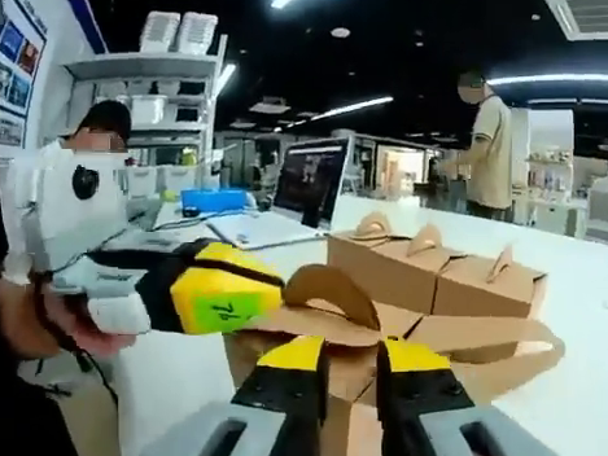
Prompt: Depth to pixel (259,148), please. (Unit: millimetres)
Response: 5687 mm.

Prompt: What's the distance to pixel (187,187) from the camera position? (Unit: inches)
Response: 79.3 in.

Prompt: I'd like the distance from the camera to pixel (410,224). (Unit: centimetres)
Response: 84.6 cm.

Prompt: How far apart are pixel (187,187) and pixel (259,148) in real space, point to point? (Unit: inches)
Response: 154.6 in.

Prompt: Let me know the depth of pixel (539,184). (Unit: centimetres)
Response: 262.5 cm.

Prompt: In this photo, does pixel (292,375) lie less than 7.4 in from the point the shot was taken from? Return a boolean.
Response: True

